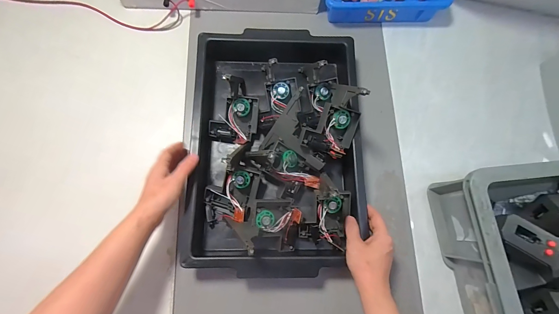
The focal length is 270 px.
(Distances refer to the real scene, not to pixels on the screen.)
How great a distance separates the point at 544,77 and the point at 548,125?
11.2 cm

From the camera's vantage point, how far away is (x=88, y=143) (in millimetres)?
646

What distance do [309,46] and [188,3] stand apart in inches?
10.08

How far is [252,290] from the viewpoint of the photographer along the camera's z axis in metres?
0.446

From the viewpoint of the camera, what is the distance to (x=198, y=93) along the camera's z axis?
0.452 m

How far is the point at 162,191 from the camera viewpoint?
361 millimetres

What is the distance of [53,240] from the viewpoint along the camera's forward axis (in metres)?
0.615

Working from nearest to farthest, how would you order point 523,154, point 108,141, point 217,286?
point 217,286 → point 523,154 → point 108,141

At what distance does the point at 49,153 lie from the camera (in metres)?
0.583

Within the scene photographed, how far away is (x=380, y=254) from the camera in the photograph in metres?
0.360

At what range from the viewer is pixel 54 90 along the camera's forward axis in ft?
1.912

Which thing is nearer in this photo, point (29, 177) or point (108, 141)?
point (29, 177)

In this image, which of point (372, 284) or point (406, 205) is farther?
point (406, 205)

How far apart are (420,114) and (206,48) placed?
0.421 metres

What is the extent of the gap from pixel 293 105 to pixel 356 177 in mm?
153

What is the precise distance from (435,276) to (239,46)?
524 mm

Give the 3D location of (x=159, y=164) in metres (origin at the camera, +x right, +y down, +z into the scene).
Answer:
(-0.174, 0.010, 0.393)

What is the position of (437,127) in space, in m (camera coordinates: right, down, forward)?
(0.305, -0.056, 0.522)

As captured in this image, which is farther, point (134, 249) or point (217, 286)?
point (217, 286)

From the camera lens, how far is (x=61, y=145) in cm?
60.4

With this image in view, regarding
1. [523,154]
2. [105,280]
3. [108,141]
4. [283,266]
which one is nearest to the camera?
[105,280]

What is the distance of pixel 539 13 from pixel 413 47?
1.005ft

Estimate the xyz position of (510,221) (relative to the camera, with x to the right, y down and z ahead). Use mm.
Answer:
(315, 87, 369)
